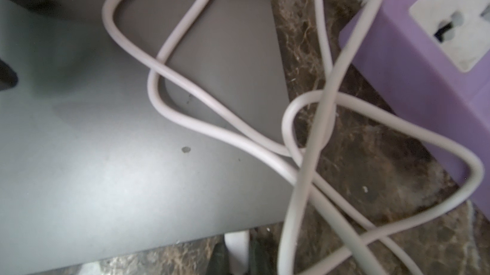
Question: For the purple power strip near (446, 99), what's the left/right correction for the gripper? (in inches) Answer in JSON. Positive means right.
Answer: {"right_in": 3.4}

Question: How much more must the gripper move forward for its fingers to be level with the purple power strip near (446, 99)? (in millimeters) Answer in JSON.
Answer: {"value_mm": 20}

